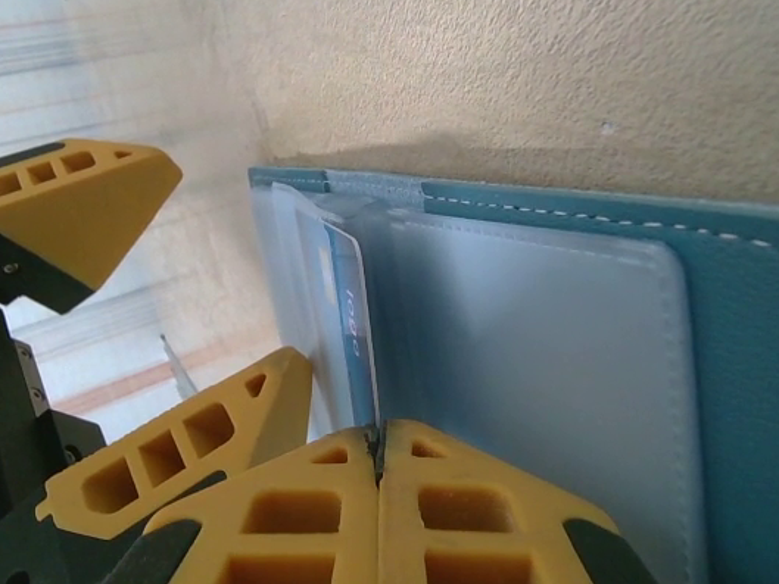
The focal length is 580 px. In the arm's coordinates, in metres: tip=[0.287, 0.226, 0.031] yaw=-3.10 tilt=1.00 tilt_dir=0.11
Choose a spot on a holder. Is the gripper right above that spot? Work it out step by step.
Holder: pixel (738, 275)
Going straight down, the gripper lands at: (480, 401)
Offset right in the image ≈ 0.033 m
Offset up in the image ≈ 0.045 m
Image right, in the arm's axes = (cos(yaw), sin(yaw)) = (cos(-3.10), sin(-3.10)) = (-0.999, -0.042)
Image up, in the arm's axes = (-sin(yaw), cos(yaw)) = (0.042, -0.999)
Move = offset right × image right + offset up × image up = 0.033 × (-0.999, -0.042) + 0.045 × (0.042, -0.999) = (-0.031, -0.046) m
Goal = tip + move = (0.287, 0.226) + (-0.031, -0.046) = (0.256, 0.180) m
Length of the move = √((-0.031)² + (-0.046)²) = 0.055 m
Lined up (within 0.02 m)? 0.055 ≥ 0.02, so no
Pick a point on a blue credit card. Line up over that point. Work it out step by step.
Blue credit card: pixel (354, 319)
Going straight down, the gripper lands at: (480, 401)
Offset right in the image ≈ -0.032 m
Offset up in the image ≈ 0.001 m
Image right, in the arm's axes = (cos(yaw), sin(yaw)) = (cos(-3.10), sin(-3.10)) = (-0.999, -0.042)
Image up, in the arm's axes = (-sin(yaw), cos(yaw)) = (0.042, -0.999)
Move = offset right × image right + offset up × image up = -0.032 × (-0.999, -0.042) + 0.001 × (0.042, -0.999) = (0.032, 0.000) m
Goal = tip + move = (0.287, 0.226) + (0.032, 0.000) = (0.319, 0.226) m
Length of the move = √(0.032² + 0.000²) = 0.032 m
Lined up before moving (within 0.02 m)? 0.032 ≥ 0.02, so no
